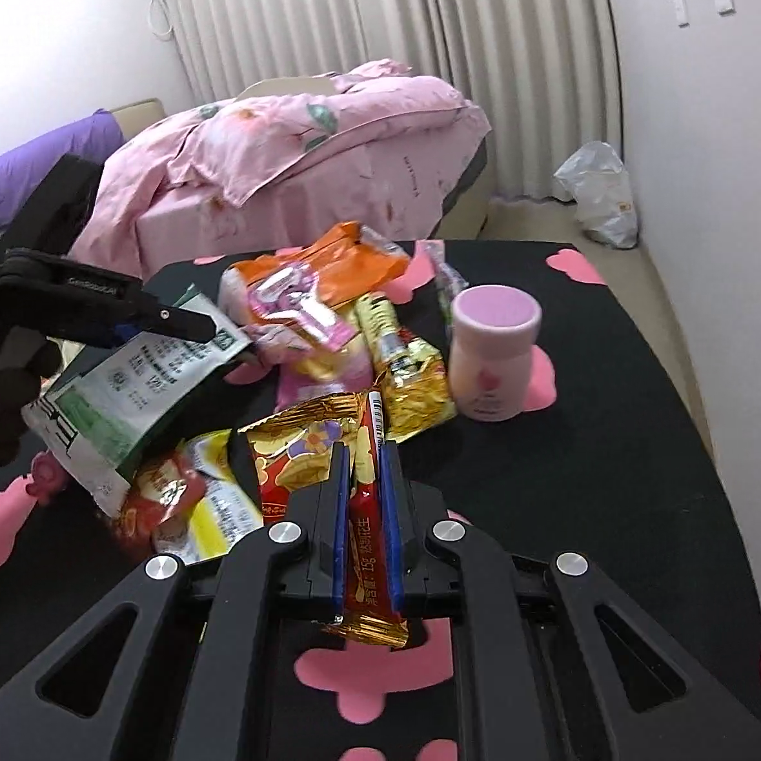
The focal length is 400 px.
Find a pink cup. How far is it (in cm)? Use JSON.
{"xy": [497, 322], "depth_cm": 19.8}
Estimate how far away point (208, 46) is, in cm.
198.5
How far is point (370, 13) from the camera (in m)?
1.589
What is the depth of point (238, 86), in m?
2.149
